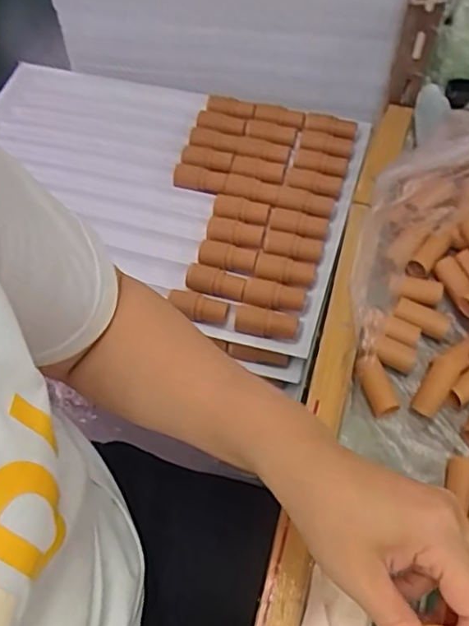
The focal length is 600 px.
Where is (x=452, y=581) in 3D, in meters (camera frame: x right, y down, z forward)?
(0.100, 0.123, 0.272)

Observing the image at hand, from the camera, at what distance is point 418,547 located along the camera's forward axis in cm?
27.7

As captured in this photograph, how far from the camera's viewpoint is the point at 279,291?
1.844 feet

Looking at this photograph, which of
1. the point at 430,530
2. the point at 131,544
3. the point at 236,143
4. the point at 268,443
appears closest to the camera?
the point at 430,530

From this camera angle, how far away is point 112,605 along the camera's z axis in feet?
1.266

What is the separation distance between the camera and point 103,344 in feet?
1.228

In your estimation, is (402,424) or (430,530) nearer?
(430,530)

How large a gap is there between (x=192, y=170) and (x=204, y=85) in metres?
0.184

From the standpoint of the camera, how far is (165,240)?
0.603 meters

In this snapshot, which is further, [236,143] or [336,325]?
[236,143]

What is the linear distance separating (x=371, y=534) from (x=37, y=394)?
0.568 ft

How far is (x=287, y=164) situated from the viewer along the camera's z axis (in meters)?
0.643

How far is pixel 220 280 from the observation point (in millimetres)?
570

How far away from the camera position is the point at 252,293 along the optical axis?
564 mm

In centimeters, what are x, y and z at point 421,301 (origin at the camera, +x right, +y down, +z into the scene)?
(15.8, -1.0, 50.7)

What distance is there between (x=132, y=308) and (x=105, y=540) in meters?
0.157

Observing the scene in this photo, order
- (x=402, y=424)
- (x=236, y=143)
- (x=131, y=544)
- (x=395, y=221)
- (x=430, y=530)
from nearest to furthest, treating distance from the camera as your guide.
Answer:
(x=430, y=530) < (x=131, y=544) < (x=402, y=424) < (x=395, y=221) < (x=236, y=143)

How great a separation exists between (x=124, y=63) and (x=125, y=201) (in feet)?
0.740

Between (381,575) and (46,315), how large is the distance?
0.764 feet

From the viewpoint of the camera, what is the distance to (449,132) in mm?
528

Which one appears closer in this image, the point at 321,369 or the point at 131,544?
the point at 131,544

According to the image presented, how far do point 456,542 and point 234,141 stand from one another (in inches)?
19.37

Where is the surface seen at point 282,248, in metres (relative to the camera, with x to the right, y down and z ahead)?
(0.046, -0.062, 0.581)
